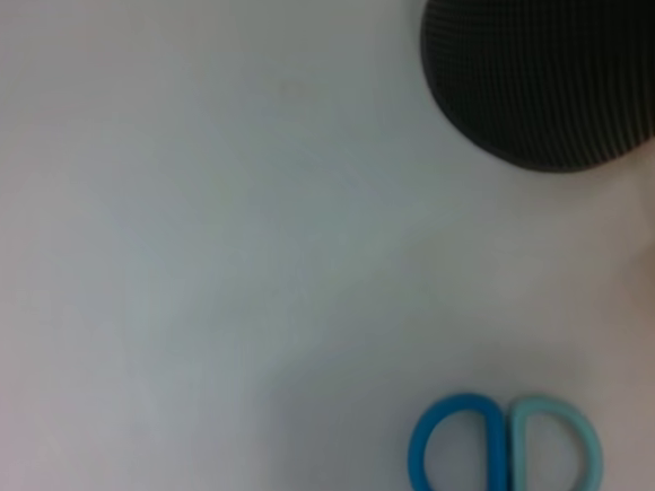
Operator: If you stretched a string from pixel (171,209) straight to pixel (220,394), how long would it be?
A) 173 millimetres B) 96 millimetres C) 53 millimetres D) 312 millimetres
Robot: C)
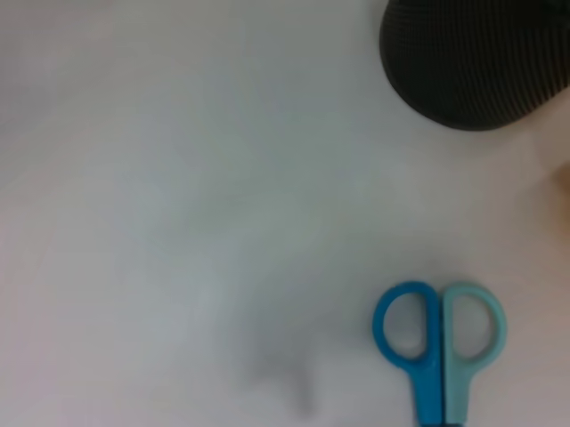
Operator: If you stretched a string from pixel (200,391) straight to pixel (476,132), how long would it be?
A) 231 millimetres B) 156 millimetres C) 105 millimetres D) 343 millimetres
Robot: B)
